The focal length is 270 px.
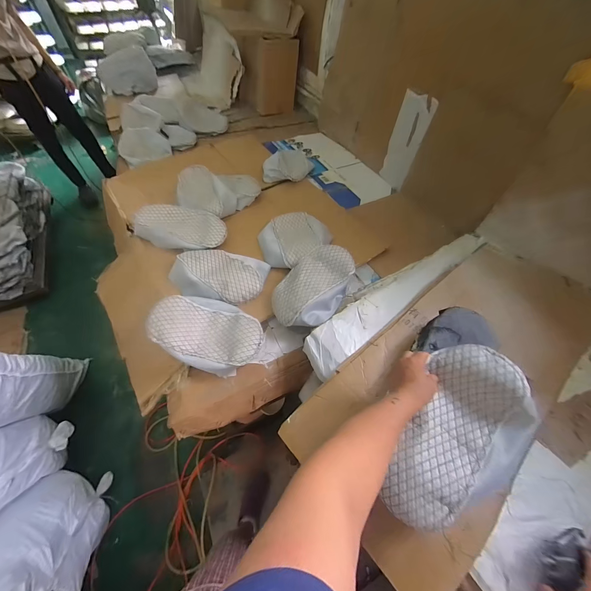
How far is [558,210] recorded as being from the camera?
780mm

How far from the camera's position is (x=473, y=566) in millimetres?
450

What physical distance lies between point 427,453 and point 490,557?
0.704 ft

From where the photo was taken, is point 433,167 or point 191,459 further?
point 191,459

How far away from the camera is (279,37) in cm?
142.0

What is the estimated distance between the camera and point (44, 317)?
1536 millimetres

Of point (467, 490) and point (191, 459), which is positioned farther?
point (191, 459)

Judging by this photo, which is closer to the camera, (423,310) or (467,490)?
(467,490)

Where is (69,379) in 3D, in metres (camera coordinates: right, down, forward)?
(-1.085, 0.403, 1.291)

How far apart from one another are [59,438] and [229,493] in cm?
72.3

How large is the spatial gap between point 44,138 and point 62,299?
125.2 centimetres

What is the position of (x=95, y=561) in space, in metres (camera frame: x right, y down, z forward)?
(-0.750, 0.996, 1.006)

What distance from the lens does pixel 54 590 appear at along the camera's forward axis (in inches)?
29.35

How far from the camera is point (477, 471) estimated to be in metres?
0.428

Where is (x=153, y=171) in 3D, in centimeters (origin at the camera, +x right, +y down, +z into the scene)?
(-66.1, -57.7, 124.6)

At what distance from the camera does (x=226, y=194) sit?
107.8 cm

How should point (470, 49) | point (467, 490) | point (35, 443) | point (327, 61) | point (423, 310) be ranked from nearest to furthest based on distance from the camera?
point (467, 490)
point (423, 310)
point (470, 49)
point (35, 443)
point (327, 61)

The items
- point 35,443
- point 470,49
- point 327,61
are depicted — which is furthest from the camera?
point 327,61

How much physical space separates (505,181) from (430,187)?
1.023 feet

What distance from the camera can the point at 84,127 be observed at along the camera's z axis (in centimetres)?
203.3

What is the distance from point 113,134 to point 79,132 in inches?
35.31

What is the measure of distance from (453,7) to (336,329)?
41.51 inches

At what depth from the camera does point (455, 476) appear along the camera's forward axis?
0.424 metres
